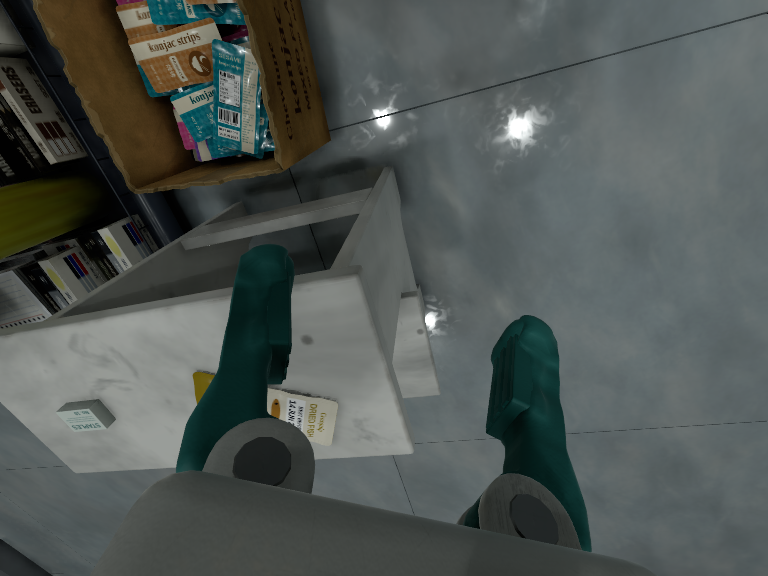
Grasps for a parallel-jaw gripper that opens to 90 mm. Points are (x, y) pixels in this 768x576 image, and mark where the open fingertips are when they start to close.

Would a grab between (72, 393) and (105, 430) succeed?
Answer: Yes

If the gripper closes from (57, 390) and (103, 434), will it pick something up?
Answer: Yes

